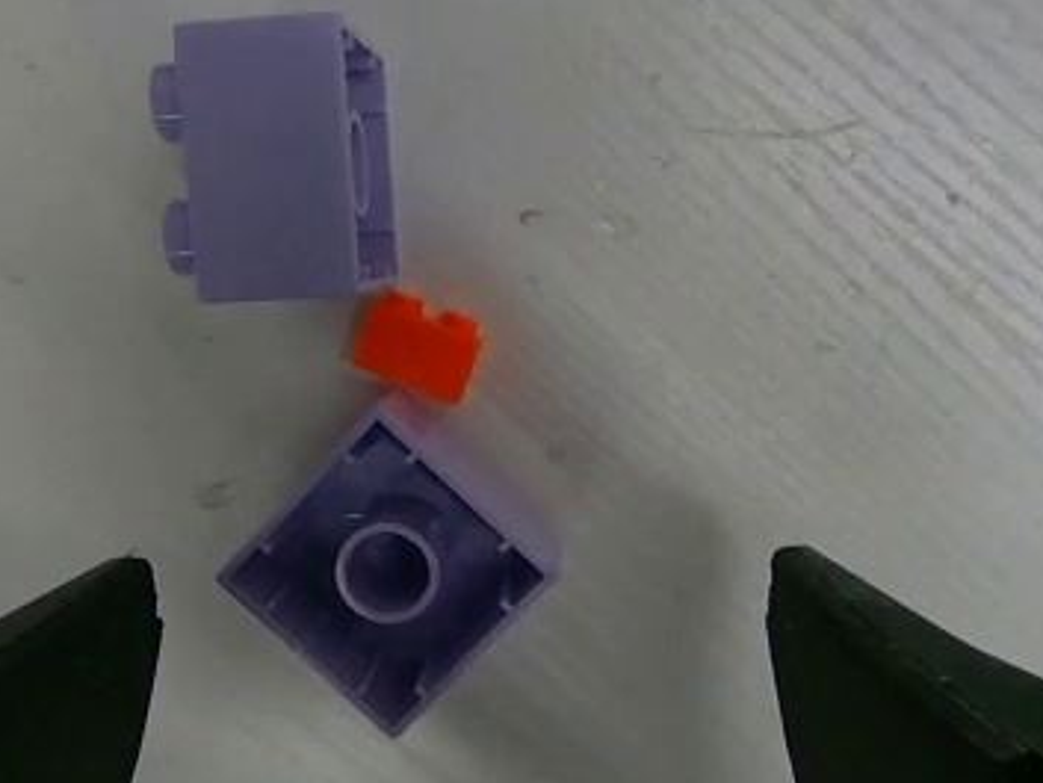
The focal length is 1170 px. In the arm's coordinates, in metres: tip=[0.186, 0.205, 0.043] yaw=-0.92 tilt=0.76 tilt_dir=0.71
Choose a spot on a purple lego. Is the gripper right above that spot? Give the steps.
Purple lego: at (276, 113)
Spot straight below the gripper: (464, 568)
Offset right in the image ~ -0.019 m
Offset up in the image ~ 0.056 m
Image right, in the arm's axes = (cos(yaw), sin(yaw)) = (cos(-0.92), sin(-0.92)) = (0.606, -0.796)
Image up, in the arm's axes = (-sin(yaw), cos(yaw)) = (0.796, 0.606)
Move = offset right * image right + offset up * image up = -0.019 * (0.606, -0.796) + 0.056 * (0.796, 0.606) = (0.033, 0.049) m
Goal = tip + move = (0.186, 0.205) + (0.033, 0.049) = (0.219, 0.254) m
Length of the move = sqrt(0.033**2 + 0.049**2) = 0.059 m
Lined up (within 0.02 m)? 0.059 >= 0.02, so no
